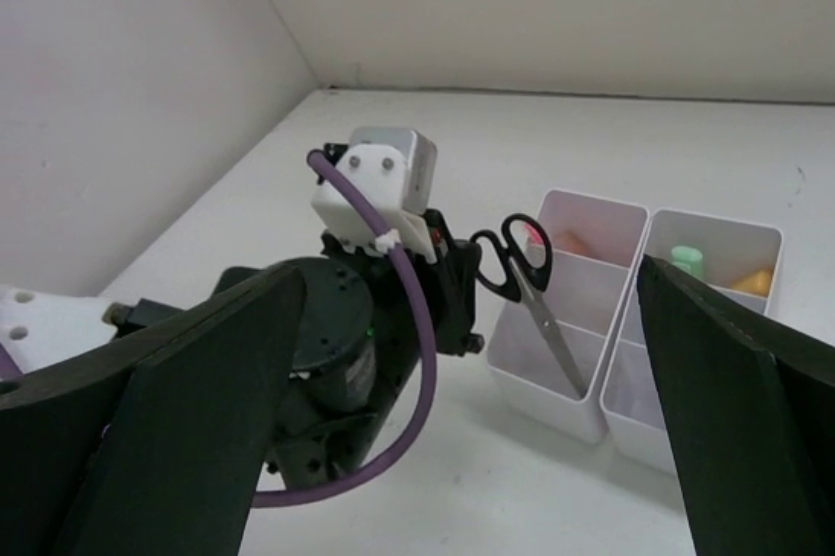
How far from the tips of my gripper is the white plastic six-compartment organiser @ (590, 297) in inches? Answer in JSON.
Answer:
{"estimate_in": 14.9}
